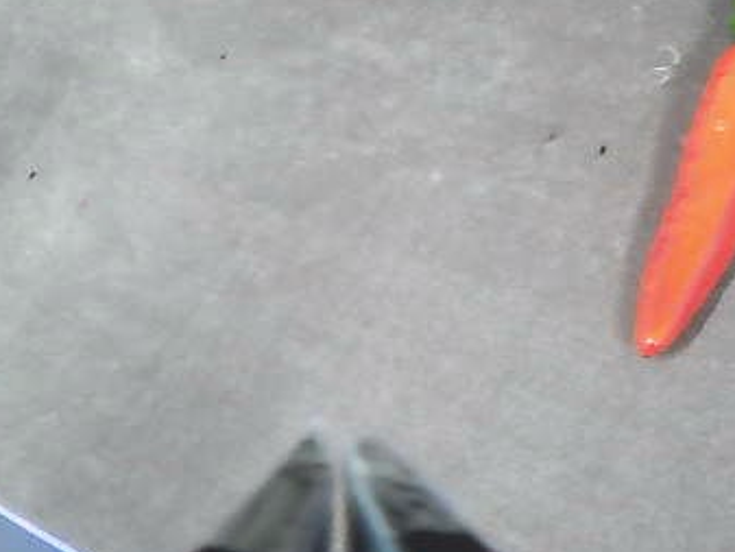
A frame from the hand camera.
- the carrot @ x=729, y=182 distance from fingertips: 30 centimeters
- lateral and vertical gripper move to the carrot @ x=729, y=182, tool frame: 15 centimeters right / 4 centimeters down
